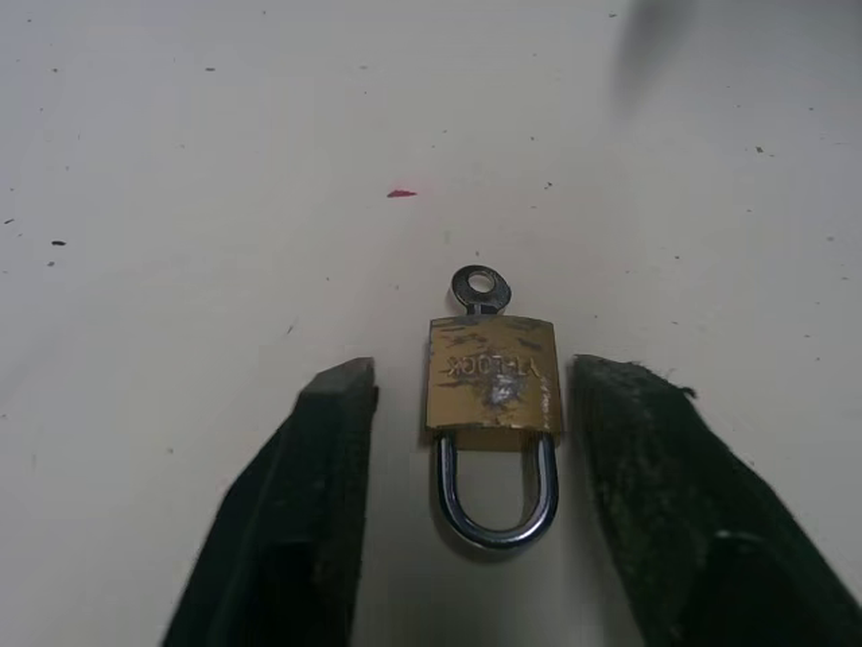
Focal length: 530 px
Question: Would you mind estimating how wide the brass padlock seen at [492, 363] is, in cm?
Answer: About 2.3 cm

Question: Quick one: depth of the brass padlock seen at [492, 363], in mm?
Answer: About 96 mm

